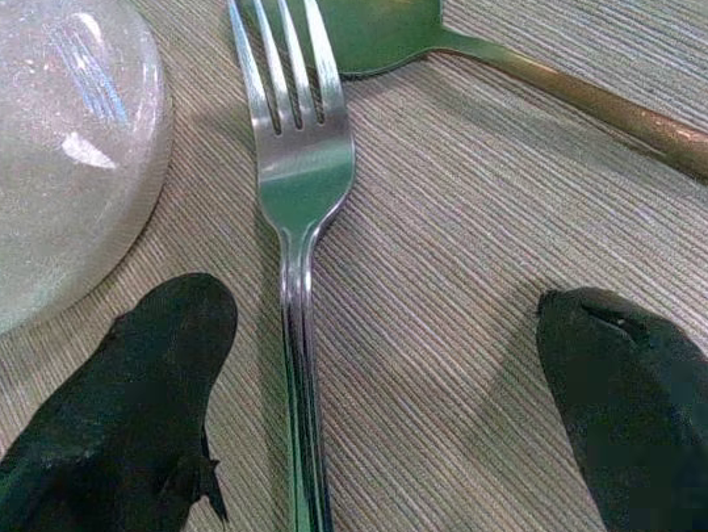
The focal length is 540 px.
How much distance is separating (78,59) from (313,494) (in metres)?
0.103

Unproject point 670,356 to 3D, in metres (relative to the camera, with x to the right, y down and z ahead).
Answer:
(0.041, 0.012, 0.071)

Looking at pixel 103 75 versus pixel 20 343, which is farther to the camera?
pixel 20 343

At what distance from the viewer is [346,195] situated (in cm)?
12.5

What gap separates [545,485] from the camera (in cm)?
10.1

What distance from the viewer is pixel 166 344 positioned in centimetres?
7.4

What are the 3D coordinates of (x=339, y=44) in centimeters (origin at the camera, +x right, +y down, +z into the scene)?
(-0.4, -5.7, 13.5)

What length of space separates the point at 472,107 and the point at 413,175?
0.022 m

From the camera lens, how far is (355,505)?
109 millimetres

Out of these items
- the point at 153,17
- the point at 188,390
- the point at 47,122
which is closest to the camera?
the point at 188,390

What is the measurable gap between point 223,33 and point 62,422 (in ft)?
0.418

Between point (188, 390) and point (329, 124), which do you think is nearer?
point (188, 390)

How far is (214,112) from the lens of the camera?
14.6 cm

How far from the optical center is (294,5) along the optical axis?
14.3 centimetres

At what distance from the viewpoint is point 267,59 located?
0.139 m

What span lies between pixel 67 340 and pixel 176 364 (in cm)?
8.0

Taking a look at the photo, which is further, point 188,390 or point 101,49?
point 101,49

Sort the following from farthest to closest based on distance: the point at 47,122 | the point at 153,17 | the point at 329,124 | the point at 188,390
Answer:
1. the point at 153,17
2. the point at 329,124
3. the point at 47,122
4. the point at 188,390

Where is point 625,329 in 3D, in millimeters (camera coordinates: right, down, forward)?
(39, 9, 77)

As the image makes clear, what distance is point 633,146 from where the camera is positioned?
0.113 metres

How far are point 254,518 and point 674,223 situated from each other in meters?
0.105

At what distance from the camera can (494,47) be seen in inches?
5.03

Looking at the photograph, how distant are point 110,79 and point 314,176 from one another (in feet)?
0.167
